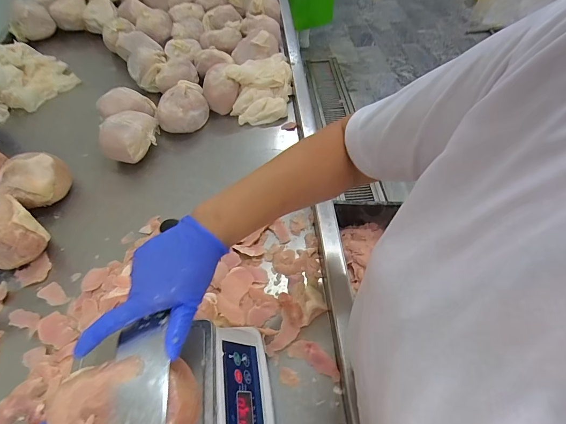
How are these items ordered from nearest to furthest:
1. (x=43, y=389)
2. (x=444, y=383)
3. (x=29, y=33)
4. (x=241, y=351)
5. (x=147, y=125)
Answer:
(x=444, y=383)
(x=241, y=351)
(x=43, y=389)
(x=147, y=125)
(x=29, y=33)

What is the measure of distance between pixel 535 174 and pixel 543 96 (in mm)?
48

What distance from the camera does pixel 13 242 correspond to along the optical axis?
580 mm

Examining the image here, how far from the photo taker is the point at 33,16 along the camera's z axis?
1.15m

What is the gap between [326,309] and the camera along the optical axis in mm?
558

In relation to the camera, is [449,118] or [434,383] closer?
[434,383]

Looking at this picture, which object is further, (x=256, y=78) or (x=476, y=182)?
(x=256, y=78)

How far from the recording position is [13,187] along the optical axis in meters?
0.68

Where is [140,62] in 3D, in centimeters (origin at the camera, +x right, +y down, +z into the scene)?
(-43.3, -45.4, 94.7)

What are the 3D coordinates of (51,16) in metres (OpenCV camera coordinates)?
(-0.903, -0.763, 1.206)

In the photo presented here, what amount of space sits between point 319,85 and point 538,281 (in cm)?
242.7

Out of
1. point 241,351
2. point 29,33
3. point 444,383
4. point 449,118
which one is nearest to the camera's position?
point 444,383

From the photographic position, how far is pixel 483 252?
20.8cm

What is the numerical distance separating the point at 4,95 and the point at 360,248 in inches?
47.57

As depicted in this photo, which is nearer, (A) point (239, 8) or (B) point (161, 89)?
(B) point (161, 89)

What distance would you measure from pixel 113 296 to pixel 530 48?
625mm

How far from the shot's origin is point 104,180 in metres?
0.79

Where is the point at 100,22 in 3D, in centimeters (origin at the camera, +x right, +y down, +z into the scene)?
(-69.5, -72.2, 118.5)

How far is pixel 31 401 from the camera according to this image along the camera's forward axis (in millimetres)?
492

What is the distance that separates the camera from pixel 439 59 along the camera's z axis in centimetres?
243.2

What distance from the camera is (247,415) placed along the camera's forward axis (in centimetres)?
42.1

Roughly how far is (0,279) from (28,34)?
104.7cm

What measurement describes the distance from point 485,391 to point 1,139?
1.20 m
